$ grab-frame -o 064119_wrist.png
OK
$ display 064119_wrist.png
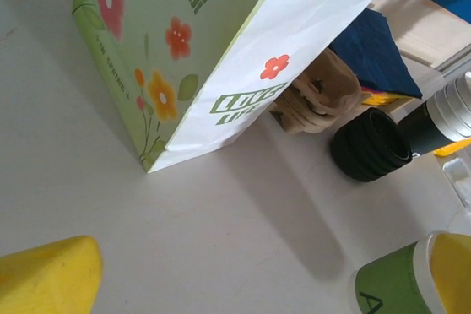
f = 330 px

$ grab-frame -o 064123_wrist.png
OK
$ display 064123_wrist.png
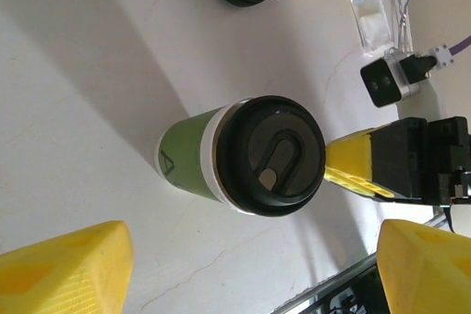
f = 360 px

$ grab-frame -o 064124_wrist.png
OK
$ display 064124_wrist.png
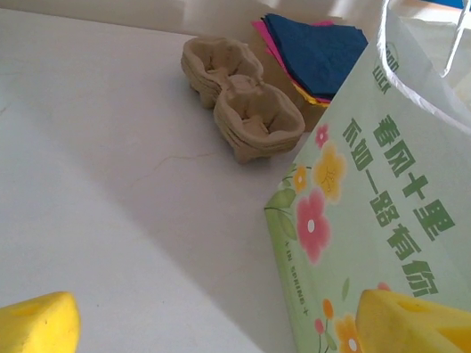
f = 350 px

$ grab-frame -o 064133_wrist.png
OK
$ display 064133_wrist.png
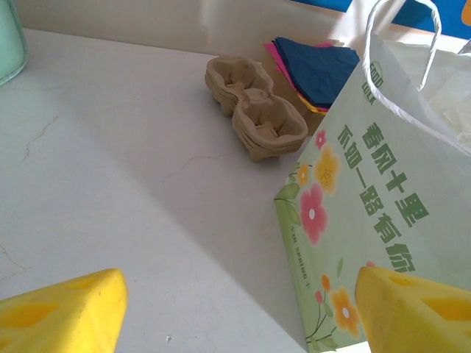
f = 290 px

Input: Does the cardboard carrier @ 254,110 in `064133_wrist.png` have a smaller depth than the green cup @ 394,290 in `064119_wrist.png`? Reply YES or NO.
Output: NO.
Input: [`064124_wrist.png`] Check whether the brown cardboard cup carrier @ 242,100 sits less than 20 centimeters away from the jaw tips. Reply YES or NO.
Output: NO.
